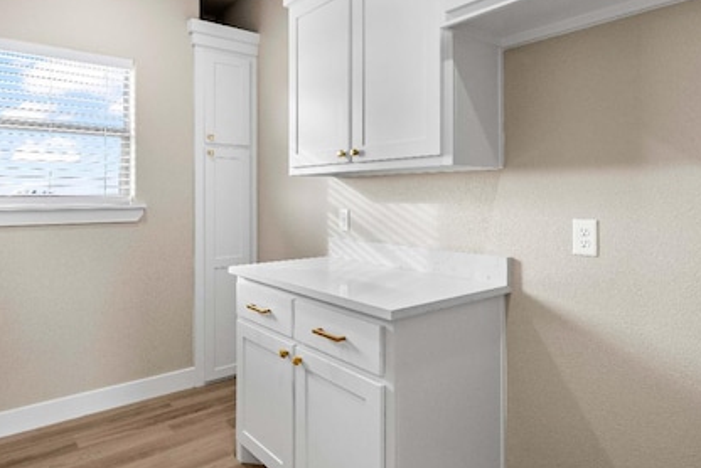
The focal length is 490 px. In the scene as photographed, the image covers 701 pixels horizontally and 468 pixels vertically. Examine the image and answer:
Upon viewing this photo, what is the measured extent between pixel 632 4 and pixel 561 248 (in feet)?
2.71

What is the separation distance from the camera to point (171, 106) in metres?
3.10

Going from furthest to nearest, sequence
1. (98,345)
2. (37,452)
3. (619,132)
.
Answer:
(98,345) > (37,452) > (619,132)

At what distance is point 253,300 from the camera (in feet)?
7.32

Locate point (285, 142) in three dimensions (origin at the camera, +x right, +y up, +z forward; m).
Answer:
(-0.44, 0.62, 3.22)

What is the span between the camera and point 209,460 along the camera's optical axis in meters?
2.44

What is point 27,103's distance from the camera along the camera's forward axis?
2577mm

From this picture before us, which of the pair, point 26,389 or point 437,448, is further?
point 26,389

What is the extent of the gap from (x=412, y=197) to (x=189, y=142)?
5.58 feet

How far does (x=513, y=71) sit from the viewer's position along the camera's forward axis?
190 cm

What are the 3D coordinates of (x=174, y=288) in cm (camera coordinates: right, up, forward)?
(-118, -36, 322)

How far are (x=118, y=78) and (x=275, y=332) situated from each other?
6.44 ft

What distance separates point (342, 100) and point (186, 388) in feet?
7.47

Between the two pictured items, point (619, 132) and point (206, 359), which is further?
point (206, 359)

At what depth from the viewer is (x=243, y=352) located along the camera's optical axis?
7.59ft

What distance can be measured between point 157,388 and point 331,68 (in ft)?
7.65

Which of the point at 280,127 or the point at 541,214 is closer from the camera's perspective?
the point at 541,214

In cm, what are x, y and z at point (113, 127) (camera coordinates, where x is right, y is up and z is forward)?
(-148, 67, 289)

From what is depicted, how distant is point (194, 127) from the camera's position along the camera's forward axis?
3212 mm

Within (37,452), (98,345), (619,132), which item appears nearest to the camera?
(619,132)

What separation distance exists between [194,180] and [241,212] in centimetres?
42

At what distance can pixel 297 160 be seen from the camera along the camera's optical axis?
243 cm

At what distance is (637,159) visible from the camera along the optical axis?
160 centimetres
